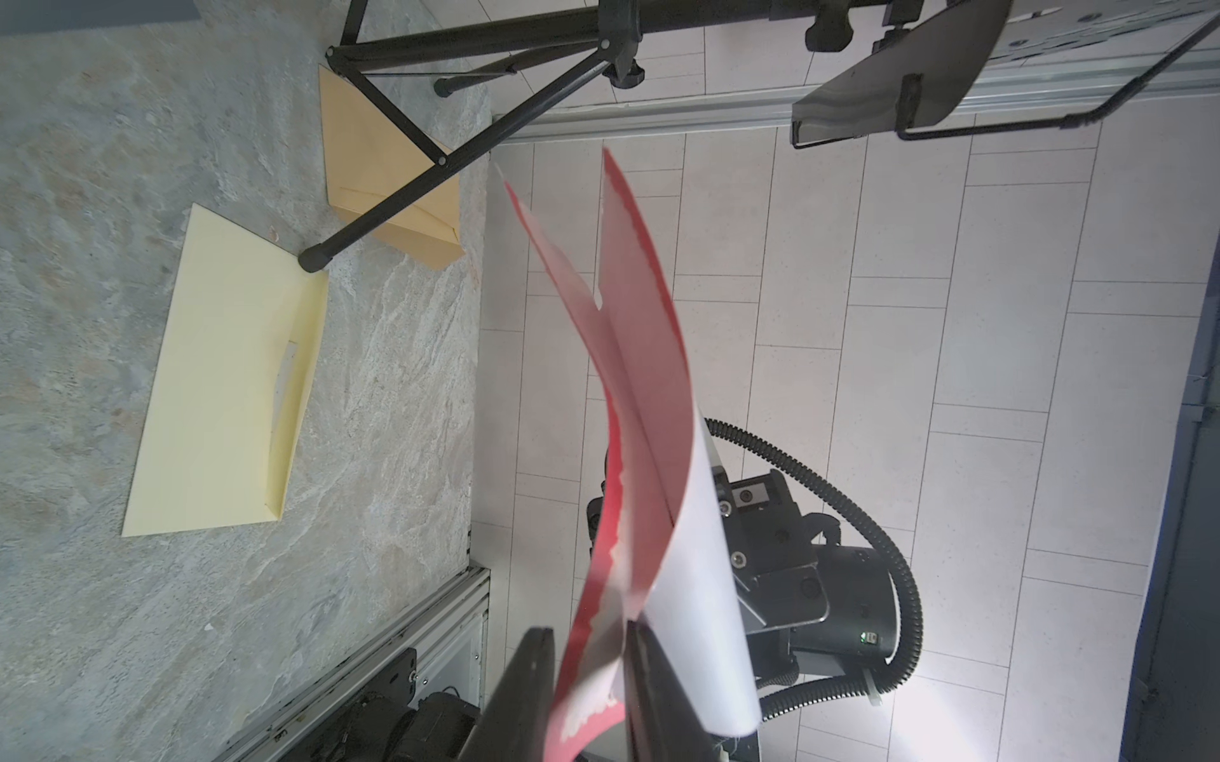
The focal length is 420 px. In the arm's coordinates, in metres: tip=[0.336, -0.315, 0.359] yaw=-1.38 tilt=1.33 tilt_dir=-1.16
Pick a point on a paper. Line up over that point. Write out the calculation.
Paper: at (248, 308)
Going straight down, the gripper lands at: (592, 641)
Gap right in the picture ≈ 0.192 m, ignoring height (the point only appears left of the landing spot because of the viewpoint)
Gap up in the picture ≈ 0.055 m
Picture right, in the arm's axes = (cos(yaw), sin(yaw)) = (cos(-1.38), sin(-1.38)) = (0.190, -0.982)
Picture up, in the arm's axes = (-sin(yaw), cos(yaw)) = (0.982, 0.190)
Move = gap right · picture right + gap up · picture up = 0.192 · (0.190, -0.982) + 0.055 · (0.982, 0.190) = (0.090, -0.178) m
New position = tip + move = (0.336, -0.315) + (0.090, -0.178) = (0.426, -0.493) m
Length of the move = √(0.090² + (-0.178)²) = 0.199 m
Lined up to begin with (within 0.02 m)? 0.199 ≥ 0.02, so no
